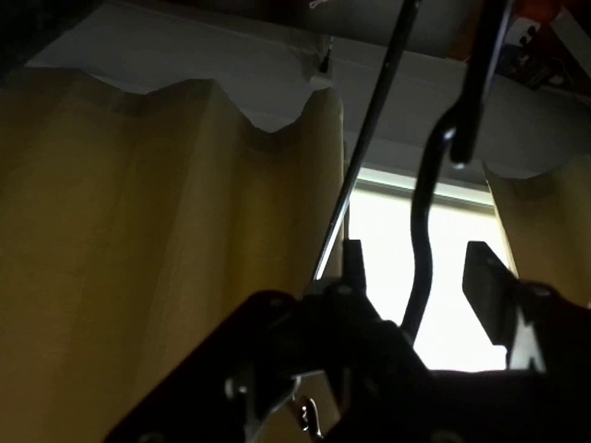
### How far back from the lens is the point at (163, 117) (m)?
The point at (163, 117) sits 0.971 metres from the camera.

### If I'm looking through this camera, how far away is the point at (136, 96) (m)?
In camera coordinates, the point at (136, 96) has a depth of 1.072 metres.

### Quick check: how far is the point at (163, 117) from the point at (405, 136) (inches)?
In the real scene, the point at (163, 117) and the point at (405, 136) are separated by 29.5 inches, point to point.

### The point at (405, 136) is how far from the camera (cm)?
From where the picture was taken, the point at (405, 136) is about 139.2 centimetres away.

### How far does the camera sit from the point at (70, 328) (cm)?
Looking through the camera, the point at (70, 328) is about 70.4 centimetres away.

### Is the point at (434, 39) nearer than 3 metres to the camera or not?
Yes

